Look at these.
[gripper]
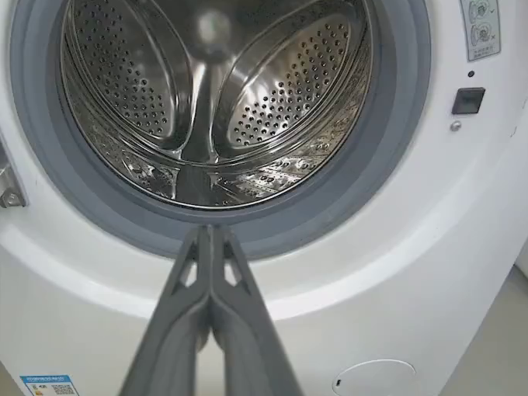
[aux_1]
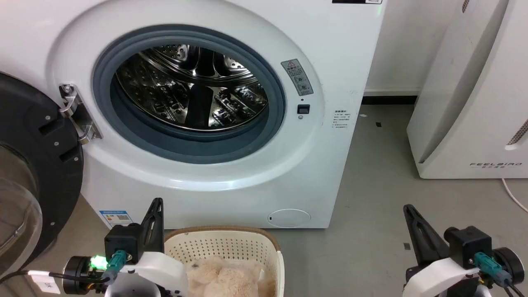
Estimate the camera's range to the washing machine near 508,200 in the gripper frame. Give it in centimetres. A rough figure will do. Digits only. 38
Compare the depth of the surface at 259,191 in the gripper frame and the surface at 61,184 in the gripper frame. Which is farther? surface at 259,191 in the gripper frame
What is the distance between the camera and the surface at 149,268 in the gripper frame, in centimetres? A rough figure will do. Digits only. 41
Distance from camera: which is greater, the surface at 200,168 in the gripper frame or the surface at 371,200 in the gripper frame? surface at 200,168 in the gripper frame
